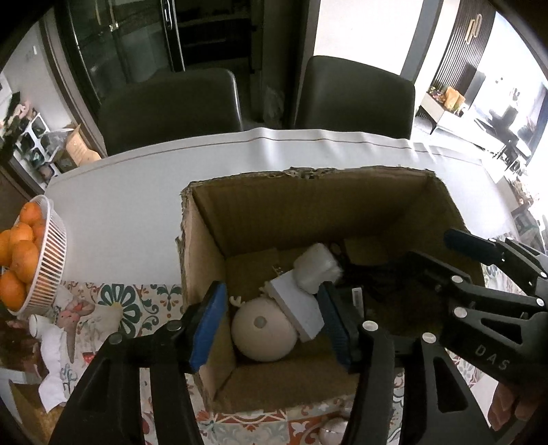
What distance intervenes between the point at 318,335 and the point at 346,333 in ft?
0.584

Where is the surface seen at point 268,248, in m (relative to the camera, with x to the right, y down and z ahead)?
(-0.005, 0.019, 0.260)

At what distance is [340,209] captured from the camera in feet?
0.648

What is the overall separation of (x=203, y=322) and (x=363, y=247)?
245 millimetres

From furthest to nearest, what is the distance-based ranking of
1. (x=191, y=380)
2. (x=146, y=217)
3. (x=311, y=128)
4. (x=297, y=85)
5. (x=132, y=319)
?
(x=297, y=85) > (x=311, y=128) > (x=146, y=217) > (x=132, y=319) > (x=191, y=380)

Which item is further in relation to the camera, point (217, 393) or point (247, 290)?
point (247, 290)

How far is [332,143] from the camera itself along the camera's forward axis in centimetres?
38.7

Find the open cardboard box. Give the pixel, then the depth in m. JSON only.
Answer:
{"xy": [219, 239], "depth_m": 0.216}

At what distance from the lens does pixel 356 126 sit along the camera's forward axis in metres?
0.544

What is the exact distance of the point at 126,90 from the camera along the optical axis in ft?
1.043

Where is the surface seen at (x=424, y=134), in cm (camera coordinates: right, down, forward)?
(170.3, -109.1, 169.1)

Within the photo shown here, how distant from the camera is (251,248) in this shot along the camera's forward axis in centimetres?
25.2

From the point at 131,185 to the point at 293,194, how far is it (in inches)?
13.14

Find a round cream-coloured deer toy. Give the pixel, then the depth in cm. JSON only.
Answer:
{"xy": [263, 333], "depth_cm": 19.2}

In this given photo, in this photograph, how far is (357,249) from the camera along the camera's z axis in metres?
0.267

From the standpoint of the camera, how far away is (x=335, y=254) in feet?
0.847

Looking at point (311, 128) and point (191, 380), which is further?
point (311, 128)

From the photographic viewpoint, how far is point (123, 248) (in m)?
0.275

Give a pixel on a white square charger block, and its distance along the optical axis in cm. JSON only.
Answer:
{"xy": [315, 270], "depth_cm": 21.7}

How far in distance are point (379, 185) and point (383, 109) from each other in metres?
0.530

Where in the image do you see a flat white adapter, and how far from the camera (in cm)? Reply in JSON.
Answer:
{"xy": [298, 308], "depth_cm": 20.8}
